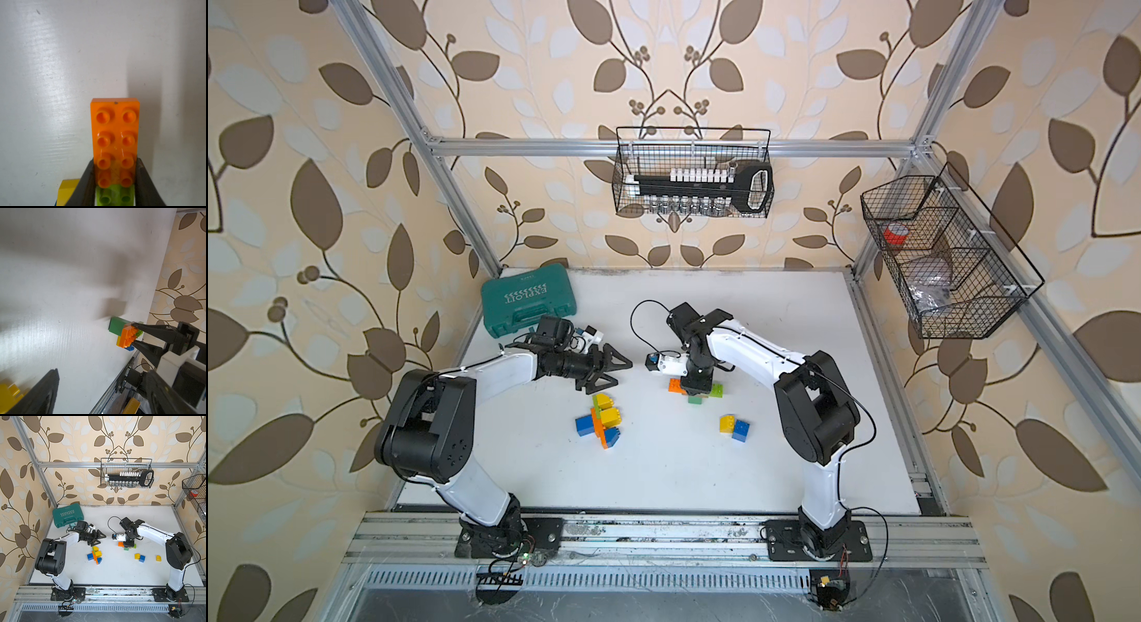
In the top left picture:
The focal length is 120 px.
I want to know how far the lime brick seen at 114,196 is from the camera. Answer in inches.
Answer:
I'd say 4 in.
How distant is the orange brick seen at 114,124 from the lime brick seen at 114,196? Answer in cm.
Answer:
I get 6 cm.
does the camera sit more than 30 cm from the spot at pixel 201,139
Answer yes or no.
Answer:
No.
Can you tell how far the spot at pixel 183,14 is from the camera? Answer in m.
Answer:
Maybe 0.11 m.
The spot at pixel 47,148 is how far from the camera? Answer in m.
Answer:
Depth: 0.16 m.
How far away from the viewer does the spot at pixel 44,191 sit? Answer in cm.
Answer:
The depth is 18 cm.
